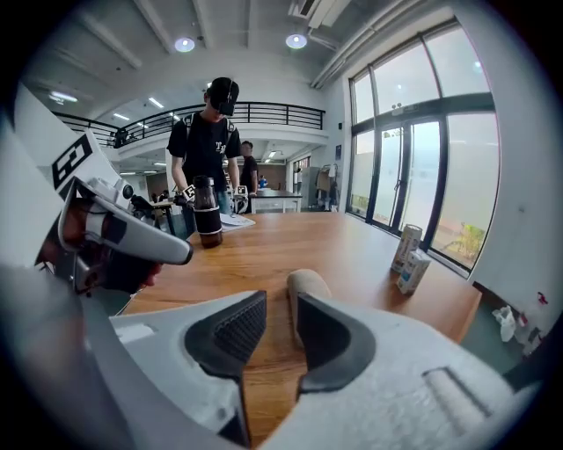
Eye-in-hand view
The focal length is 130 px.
For this image, determine the depth of the spot at <250, 179>. Answer in metres. Digits only.
2.07
What's the straight distance from the spot at <392, 141> over to the spot at <274, 250>? Answer in metres. Digits only.
3.68
between the spot at <227, 293> and the spot at <392, 141> which is further from camera
spot at <392, 141>
In this image, is the spot at <378, 177> over 2 meters away from the camera? Reply YES or NO.
YES
From where this photo was taken, how far away is the spot at <364, 259>? Answer in metres. Digits only.
0.41
